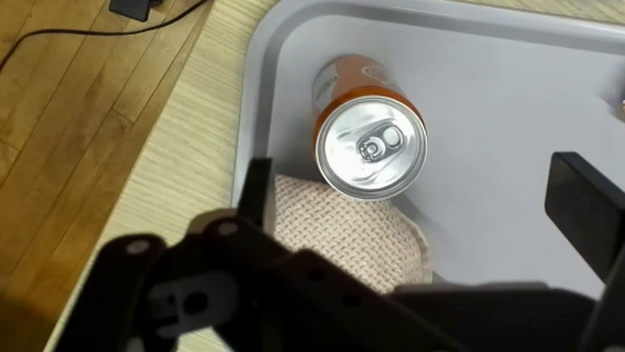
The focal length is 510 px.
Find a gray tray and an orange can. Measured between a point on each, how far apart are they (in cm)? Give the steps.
Gray tray: pixel (517, 78), depth: about 34.1 cm
Orange can: pixel (371, 141), depth: about 24.3 cm
Gap across the image: about 11.4 cm
Depth gap = 34.1 - 24.3 = 9.8 cm
Straight-line distance = sqrt(gap across the image^2 + depth gap^2) = sqrt(11.4^2 + 9.8^2) = 15.0 cm
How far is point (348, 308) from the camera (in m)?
0.08
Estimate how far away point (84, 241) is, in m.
1.20
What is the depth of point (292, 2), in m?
0.31
